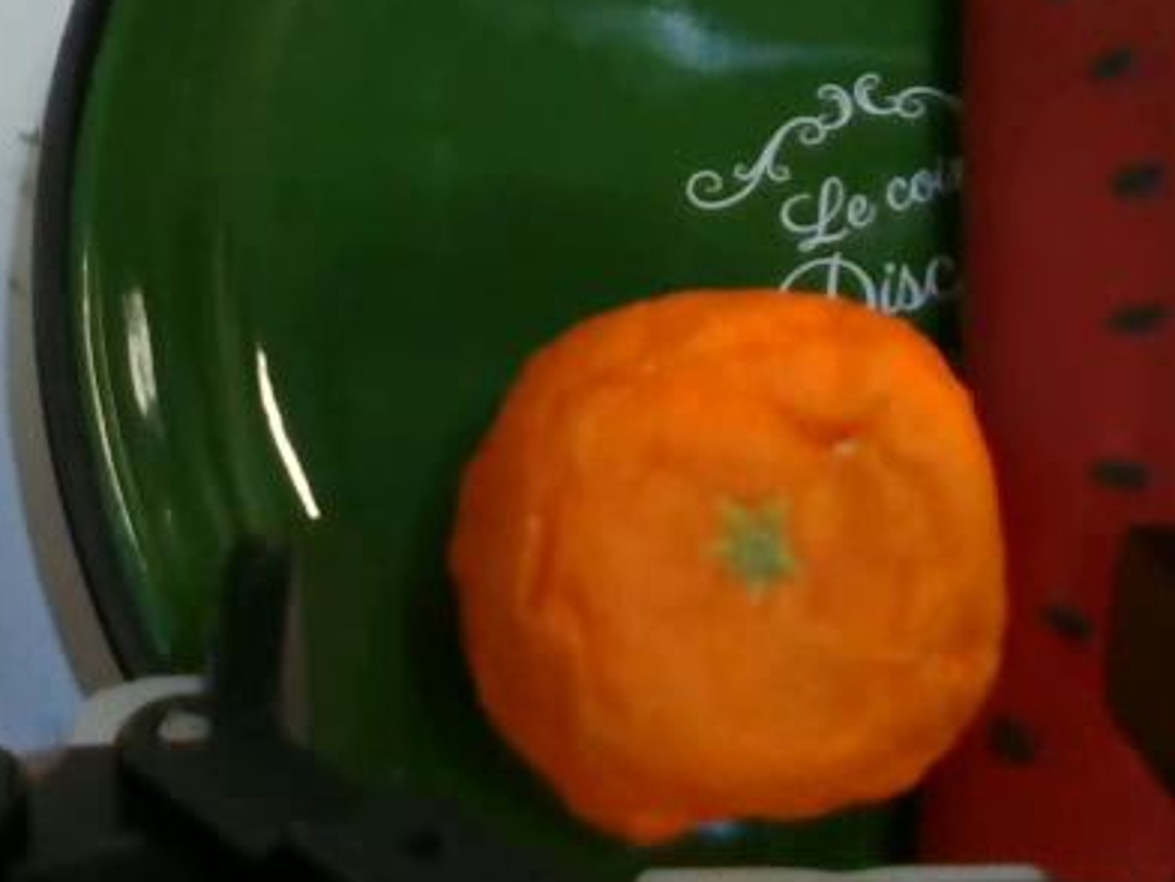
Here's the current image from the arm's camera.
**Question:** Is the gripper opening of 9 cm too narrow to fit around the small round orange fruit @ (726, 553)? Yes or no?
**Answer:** No

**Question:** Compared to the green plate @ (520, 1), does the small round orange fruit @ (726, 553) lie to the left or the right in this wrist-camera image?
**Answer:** Right

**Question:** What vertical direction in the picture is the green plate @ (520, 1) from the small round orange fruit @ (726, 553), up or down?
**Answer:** Up

